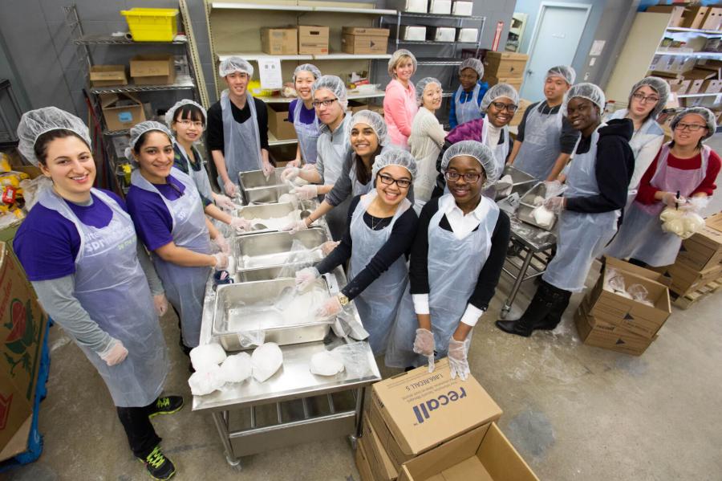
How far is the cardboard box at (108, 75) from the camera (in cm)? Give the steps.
Opposite edges: (89, 76), (126, 74)
Actual size ≈ 34.5 cm
Size in pixels = √((126 − 89)² + (76 − 74)²) = 37 px
Focal length ≈ 350 px
Depth = focal length × actual size / size in pixels = 350 × 34.5 / 37 = 326.4 cm
